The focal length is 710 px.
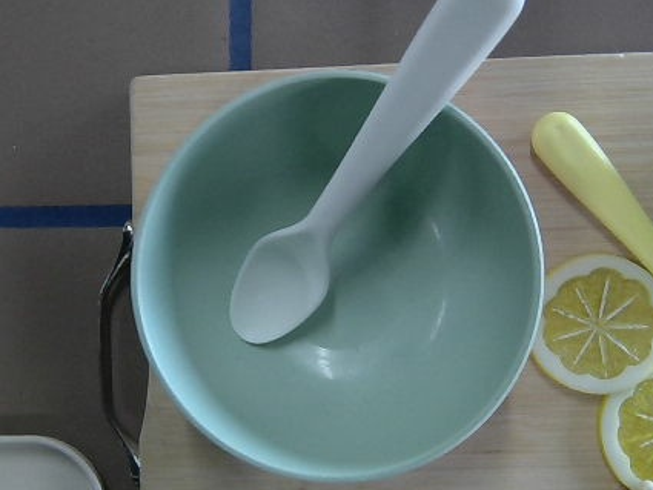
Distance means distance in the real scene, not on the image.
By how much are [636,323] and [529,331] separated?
0.095 m

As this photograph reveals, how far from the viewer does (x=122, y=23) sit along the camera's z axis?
1.090 feet

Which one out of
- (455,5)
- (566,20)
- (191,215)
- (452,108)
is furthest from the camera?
(566,20)

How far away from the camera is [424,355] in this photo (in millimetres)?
268

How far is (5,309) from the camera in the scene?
1.071 feet

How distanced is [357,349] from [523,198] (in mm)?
91

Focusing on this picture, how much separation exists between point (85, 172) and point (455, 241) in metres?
0.174

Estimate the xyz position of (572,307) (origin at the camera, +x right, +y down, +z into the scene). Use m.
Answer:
(0.104, 0.027, 0.302)

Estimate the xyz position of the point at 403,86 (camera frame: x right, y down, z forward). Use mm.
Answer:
(24, -50, 230)

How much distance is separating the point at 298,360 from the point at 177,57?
0.152 m

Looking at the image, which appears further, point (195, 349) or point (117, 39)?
point (117, 39)

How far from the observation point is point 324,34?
328 mm

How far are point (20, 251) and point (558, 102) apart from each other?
0.250 metres

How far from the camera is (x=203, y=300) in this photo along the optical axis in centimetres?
27.5

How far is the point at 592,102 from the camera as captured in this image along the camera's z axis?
0.309 metres

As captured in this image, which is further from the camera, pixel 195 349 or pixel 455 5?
pixel 195 349

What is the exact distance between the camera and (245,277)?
0.279 metres

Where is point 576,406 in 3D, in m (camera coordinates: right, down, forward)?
(0.107, 0.069, 0.301)

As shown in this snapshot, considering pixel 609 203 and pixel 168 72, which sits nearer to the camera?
pixel 609 203

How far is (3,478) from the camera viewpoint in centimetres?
32.1

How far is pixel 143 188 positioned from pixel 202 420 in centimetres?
11.9

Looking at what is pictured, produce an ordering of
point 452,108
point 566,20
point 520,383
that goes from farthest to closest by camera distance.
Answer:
point 566,20, point 520,383, point 452,108

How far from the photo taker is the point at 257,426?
0.825ft
